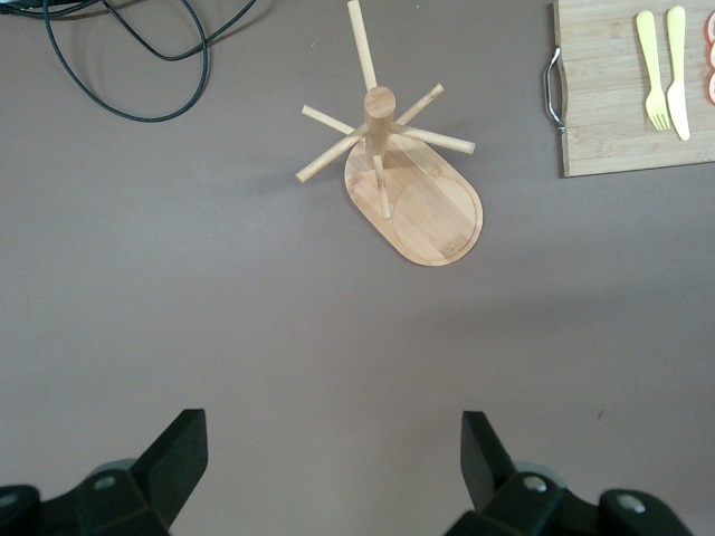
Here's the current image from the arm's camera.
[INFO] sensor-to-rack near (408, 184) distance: 61 cm
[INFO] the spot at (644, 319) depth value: 63 cm
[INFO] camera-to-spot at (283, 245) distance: 63 cm
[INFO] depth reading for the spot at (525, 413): 65 cm
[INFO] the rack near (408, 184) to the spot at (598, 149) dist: 27 cm
